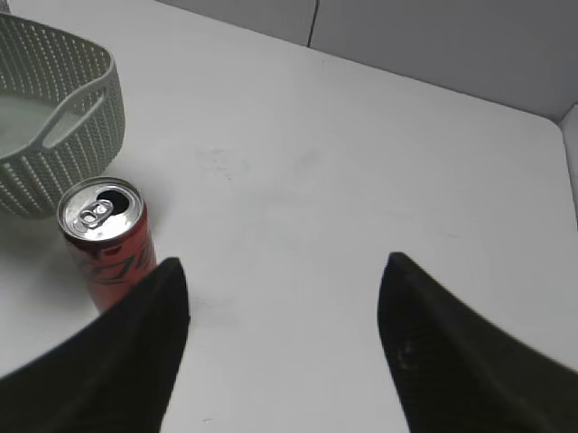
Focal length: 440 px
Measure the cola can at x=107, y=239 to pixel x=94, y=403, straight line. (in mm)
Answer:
approx. 221 millimetres
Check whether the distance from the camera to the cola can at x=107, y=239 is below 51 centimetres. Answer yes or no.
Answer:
yes
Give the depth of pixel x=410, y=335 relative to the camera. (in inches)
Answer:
approx. 3.9 inches
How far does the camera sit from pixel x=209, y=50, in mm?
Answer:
approx. 700 millimetres
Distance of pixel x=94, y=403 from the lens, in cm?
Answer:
approx. 6.3 centimetres
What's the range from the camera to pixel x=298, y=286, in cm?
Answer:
approx. 41.7 centimetres
